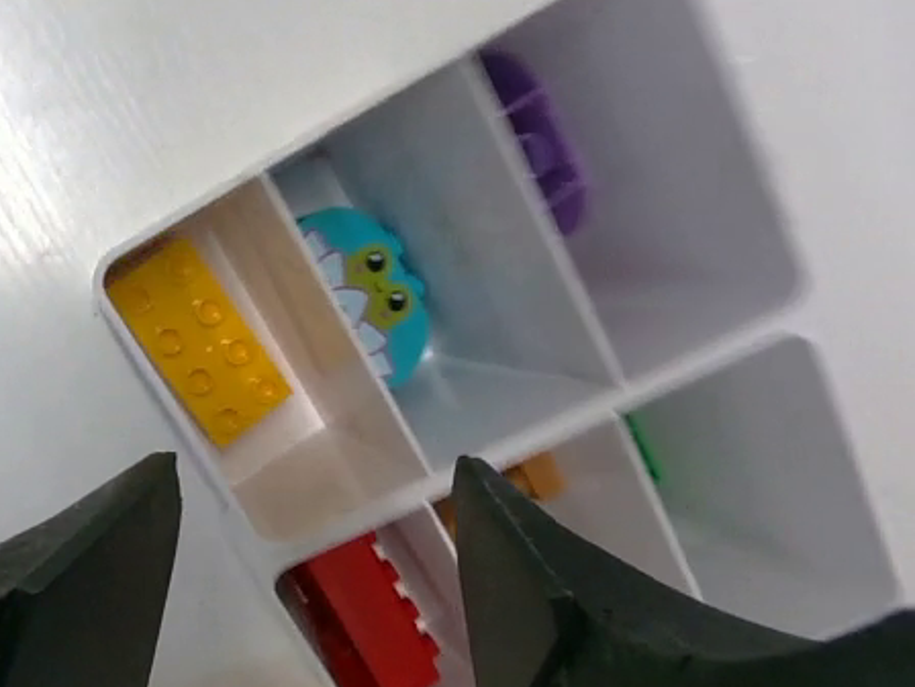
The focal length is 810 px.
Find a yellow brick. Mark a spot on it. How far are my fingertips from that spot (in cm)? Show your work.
Where the fingertips would meet: pixel (313, 475), depth ≈ 14.9 cm
Yellow brick: pixel (166, 295), depth ≈ 25.3 cm
Ahead = object depth - fingertip depth = 25.3 - 14.9 = 10.4 cm
Right of the fingertips ≈ -5.0 cm
Down from the fingertips ≈ -4.3 cm
Distance = sqrt(ahead^2 + right^2 + down^2) = sqrt(10.4^2 + (-5.0)^2 + (-4.3)^2) = 12.3 cm
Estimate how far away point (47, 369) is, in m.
0.267
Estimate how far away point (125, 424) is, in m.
0.278
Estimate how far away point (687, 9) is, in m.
0.182
